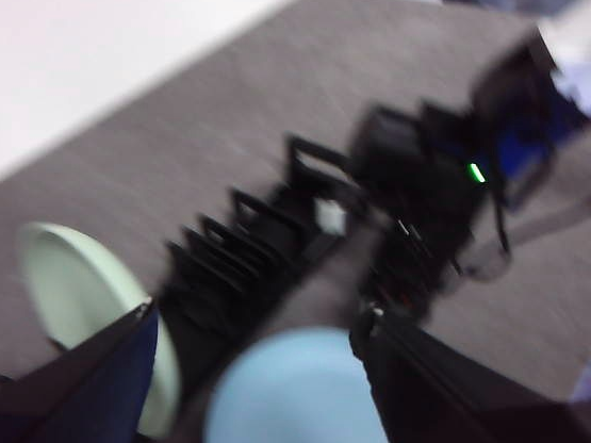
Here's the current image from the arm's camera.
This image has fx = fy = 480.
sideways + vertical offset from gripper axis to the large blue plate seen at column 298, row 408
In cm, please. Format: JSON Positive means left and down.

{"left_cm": -3.7, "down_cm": 25.0}

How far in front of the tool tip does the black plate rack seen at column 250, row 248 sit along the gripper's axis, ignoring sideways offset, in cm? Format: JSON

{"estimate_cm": 33.2}

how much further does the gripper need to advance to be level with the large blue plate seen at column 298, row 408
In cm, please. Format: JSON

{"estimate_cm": 24.0}

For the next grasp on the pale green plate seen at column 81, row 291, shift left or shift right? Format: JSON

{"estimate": "left"}

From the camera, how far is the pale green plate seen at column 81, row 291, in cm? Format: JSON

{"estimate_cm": 44.4}

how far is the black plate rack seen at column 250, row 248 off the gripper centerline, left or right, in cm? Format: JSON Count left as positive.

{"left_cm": 0.8}

